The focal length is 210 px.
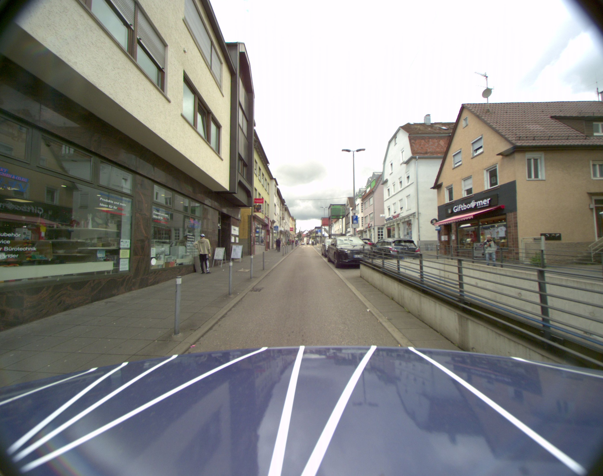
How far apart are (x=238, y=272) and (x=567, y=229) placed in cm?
1845

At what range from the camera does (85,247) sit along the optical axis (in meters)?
5.57

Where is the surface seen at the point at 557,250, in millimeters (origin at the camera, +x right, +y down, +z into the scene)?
(14465, 561, 12000)

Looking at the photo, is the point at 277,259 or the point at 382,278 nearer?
the point at 382,278

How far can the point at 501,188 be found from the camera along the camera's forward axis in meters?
13.1

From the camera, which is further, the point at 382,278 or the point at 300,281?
the point at 300,281

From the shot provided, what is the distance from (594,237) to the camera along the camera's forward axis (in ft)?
39.3

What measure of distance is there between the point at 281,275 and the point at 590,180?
60.3ft

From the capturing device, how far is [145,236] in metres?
6.36

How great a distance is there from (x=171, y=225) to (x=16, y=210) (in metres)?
7.08

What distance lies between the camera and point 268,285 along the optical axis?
789 cm

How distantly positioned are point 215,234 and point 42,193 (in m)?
6.00

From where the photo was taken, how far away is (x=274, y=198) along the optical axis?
2879 centimetres

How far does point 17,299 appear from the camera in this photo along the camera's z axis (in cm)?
351

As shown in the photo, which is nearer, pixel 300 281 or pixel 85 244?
pixel 85 244

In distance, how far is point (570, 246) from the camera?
1198 centimetres

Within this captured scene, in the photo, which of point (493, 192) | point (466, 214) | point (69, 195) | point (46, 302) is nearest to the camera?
point (46, 302)

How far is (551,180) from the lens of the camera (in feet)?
39.9

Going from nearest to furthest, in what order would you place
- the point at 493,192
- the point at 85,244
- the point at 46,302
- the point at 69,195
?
1. the point at 46,302
2. the point at 85,244
3. the point at 69,195
4. the point at 493,192

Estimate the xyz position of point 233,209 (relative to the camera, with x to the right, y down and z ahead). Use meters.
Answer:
(-4.68, -2.08, 14.40)

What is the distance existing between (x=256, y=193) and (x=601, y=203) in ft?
77.2

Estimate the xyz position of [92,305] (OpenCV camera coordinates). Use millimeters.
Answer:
(-4725, 1461, 4753)

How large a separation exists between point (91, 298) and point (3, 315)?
4.63 feet
